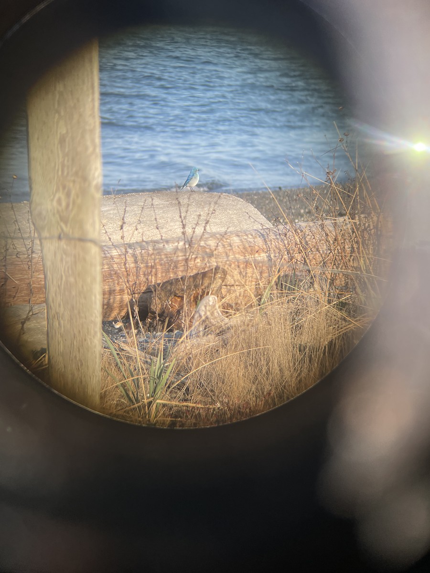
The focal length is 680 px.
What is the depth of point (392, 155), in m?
1.483
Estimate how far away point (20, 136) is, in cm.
148.1
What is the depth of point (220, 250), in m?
1.677
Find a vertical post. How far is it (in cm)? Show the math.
Position in the image: (70, 217)
Endpoints: (65, 60), (76, 401)
Apparent size = sqrt((76 - 65)**2 + (401 - 60)**2) = 341 px
Actual size ~ 75.0 cm
Distance from the camera = focal length * actual size / apparent size = 680 * 75.0 / 341 = 149.6 cm
